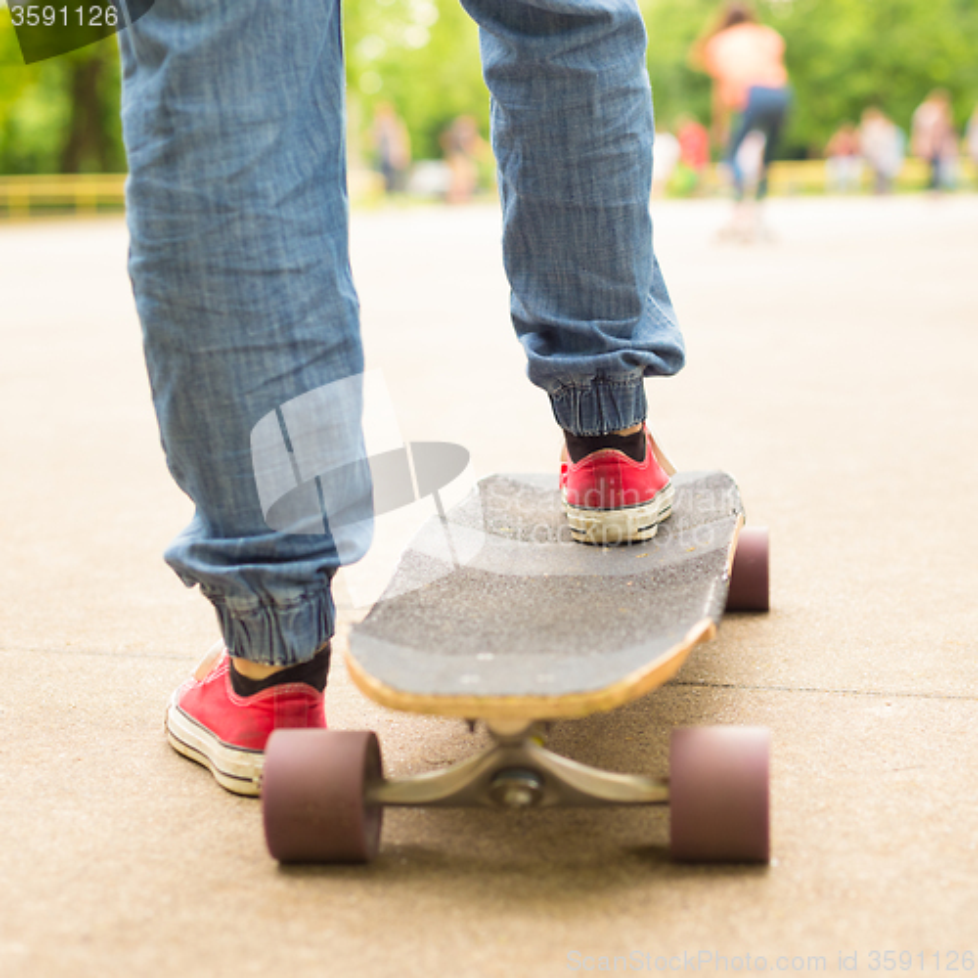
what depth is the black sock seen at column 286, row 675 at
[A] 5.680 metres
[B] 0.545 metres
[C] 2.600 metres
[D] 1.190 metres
[D]
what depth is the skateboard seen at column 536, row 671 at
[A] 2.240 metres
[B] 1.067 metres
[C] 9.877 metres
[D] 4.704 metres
[B]
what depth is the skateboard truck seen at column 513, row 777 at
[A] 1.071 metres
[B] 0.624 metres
[A]
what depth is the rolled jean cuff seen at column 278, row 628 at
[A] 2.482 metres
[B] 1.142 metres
[B]
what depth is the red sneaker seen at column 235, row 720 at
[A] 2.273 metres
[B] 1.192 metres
[B]
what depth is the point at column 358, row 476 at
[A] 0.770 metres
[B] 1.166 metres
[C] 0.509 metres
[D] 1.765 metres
[B]
